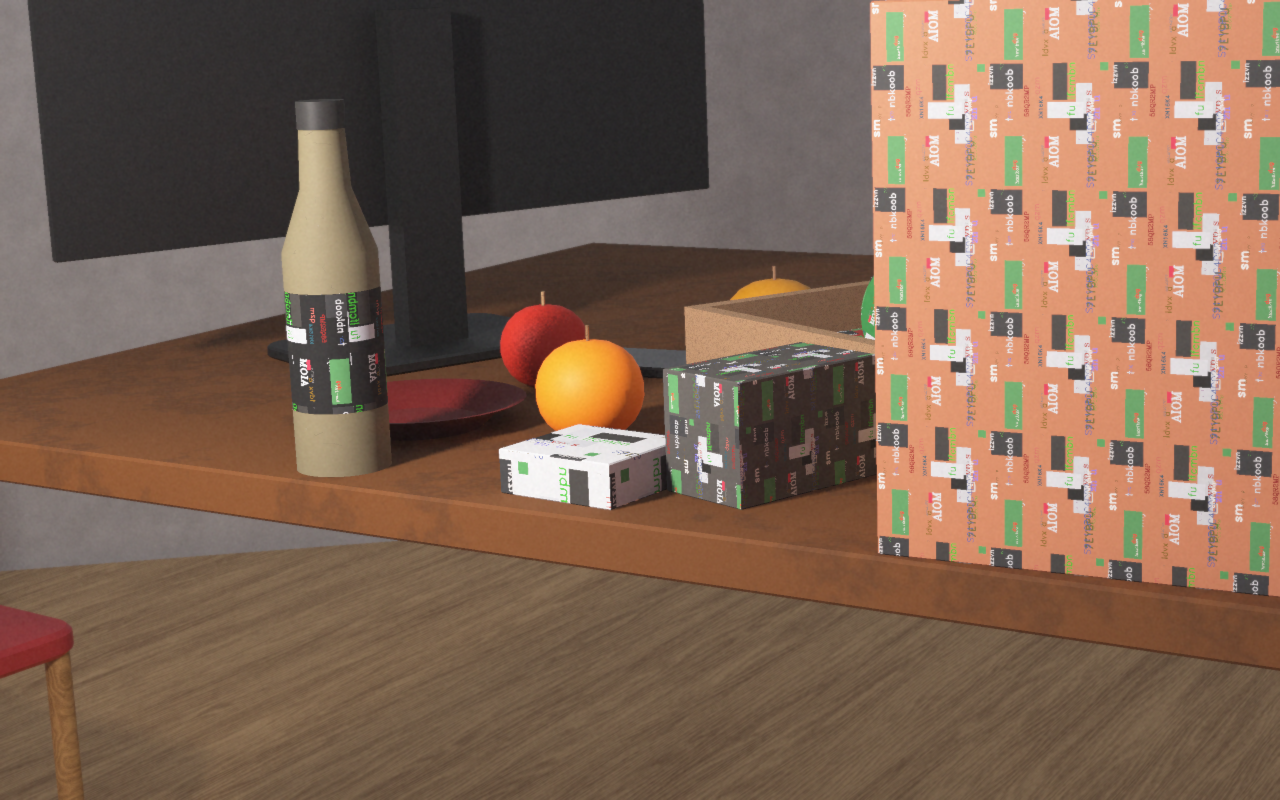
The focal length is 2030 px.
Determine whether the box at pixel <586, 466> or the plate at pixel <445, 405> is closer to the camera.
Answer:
The box is nearer the lens.
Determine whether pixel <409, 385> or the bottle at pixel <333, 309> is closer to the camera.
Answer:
The bottle at pixel <333, 309> is nearer the lens.
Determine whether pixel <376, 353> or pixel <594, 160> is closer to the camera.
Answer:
Pixel <376, 353> is nearer the lens.
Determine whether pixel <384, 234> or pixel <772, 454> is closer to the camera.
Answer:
Pixel <772, 454> is nearer the lens.
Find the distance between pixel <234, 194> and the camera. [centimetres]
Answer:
The camera is 157 cm from pixel <234, 194>.
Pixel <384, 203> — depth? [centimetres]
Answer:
Roughly 165 cm from the viewpoint.
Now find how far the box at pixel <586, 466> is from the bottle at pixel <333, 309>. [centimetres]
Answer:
Around 20 cm.
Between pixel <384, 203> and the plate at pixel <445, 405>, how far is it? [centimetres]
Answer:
Best guess: 27 cm.
